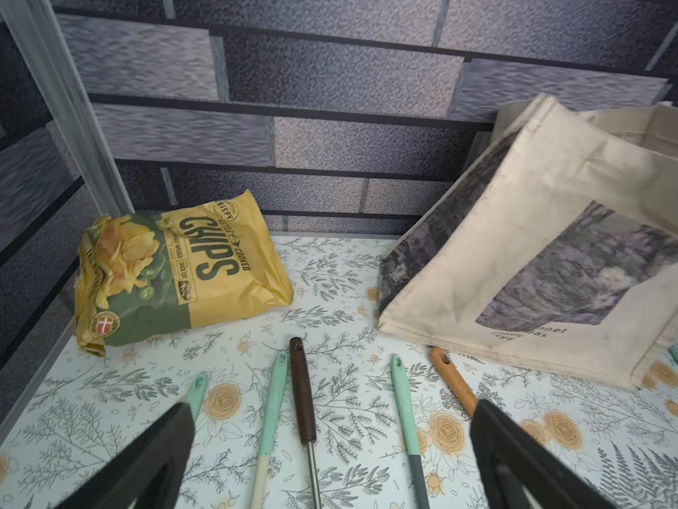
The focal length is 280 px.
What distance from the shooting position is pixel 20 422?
28.6 cm

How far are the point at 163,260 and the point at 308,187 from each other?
0.271 meters

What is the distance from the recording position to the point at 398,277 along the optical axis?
0.451m

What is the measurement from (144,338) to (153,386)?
0.179ft

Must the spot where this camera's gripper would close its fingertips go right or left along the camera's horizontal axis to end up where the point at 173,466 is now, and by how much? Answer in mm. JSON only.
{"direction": "left", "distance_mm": 48}

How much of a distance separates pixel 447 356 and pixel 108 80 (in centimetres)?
58.0

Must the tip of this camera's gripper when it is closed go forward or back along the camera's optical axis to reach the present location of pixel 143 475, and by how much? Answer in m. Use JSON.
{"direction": "back", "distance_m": 0.019}

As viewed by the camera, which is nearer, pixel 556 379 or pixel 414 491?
pixel 414 491

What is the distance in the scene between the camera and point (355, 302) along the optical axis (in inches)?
17.86

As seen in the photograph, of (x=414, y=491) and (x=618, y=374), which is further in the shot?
(x=618, y=374)

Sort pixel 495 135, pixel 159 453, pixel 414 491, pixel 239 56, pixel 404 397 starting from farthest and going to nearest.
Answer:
pixel 495 135, pixel 239 56, pixel 404 397, pixel 414 491, pixel 159 453

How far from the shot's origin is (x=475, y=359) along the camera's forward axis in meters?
0.411

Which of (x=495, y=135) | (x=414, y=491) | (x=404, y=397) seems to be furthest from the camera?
(x=495, y=135)

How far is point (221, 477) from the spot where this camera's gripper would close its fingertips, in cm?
26.6

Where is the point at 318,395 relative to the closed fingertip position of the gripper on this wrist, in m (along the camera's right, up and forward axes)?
(-0.022, -0.110, 0.250)

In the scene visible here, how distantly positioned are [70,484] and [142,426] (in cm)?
6.5

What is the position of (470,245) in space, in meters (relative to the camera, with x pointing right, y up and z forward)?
(0.155, 0.010, 0.346)

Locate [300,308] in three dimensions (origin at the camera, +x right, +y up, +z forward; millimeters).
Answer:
(-59, -77, 432)

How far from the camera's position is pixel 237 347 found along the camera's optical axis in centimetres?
37.6

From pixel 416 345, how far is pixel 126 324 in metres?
0.365

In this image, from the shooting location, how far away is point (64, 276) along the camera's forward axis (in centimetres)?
40.4

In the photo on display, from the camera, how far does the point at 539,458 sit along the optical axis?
2.77 inches

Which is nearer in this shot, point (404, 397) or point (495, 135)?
point (404, 397)

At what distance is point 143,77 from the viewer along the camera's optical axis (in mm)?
381

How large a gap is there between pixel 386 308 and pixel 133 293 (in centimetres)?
31.3

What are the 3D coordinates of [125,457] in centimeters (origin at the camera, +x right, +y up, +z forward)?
(-5.4, -4.8, 6.9)

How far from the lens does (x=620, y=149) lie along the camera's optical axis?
272 mm
